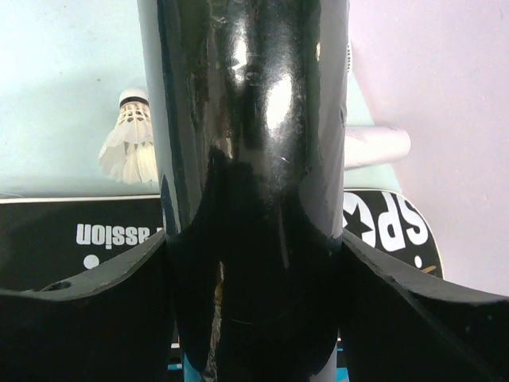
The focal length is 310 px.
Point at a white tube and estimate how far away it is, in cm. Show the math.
Location: (370, 145)
Opposite edges: (377, 126), (377, 164)
Apparent span = 164 - 126 = 38 px
Actual span ~ 6.1 cm
Depth = focal length * actual span / apparent span = 310 * 6.1 / 38 = 49.8 cm
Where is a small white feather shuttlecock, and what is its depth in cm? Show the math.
Location: (126, 155)
Opposite edges: (120, 96), (129, 183)
Apparent span = sqrt((129 - 120)**2 + (183 - 96)**2) = 87 px
Actual span ~ 8.0 cm
Depth = focal length * actual span / apparent span = 310 * 8.0 / 87 = 28.5 cm
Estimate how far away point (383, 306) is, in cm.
8.4
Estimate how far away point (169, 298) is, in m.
0.121
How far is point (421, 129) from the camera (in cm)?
56.5
